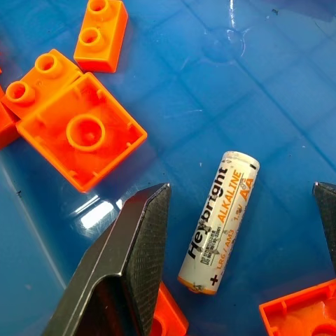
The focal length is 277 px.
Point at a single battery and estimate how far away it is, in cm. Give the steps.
Pixel: (219, 223)
Opposite edges: (194, 292), (245, 154)
Apparent size = sqrt((245 - 194)**2 + (292 - 154)**2) = 147 px
Real size ~ 5.4 cm
Depth = focal length * real size / apparent size = 277 * 5.4 / 147 = 10.2 cm
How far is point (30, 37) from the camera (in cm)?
13.9
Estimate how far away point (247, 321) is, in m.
0.100
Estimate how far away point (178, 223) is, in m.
0.111
